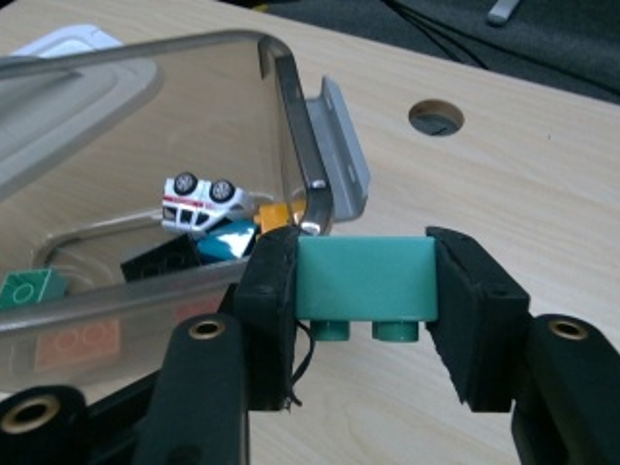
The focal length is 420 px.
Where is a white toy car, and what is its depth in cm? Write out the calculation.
Position in the image: (202, 202)
Endpoints: (164, 199), (251, 217)
Apparent size = √((251 − 164)² + (217 − 199)²) = 89 px
Physical size ≈ 6.2 cm
Depth = focal length × physical size / apparent size = 420 × 6.2 / 89 = 29.3 cm
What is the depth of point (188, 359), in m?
0.063
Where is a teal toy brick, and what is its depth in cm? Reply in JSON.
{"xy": [31, 285], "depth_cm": 28.2}
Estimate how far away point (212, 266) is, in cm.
15.7
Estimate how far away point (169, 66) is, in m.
0.250
